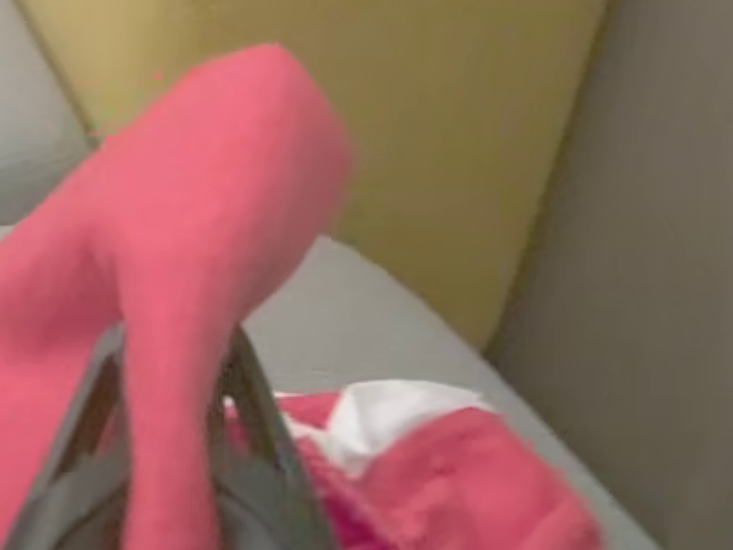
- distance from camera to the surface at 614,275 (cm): 68
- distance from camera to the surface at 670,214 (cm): 63
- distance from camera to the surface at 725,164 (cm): 59
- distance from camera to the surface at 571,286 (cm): 71
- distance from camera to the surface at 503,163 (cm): 65
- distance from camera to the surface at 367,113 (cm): 56
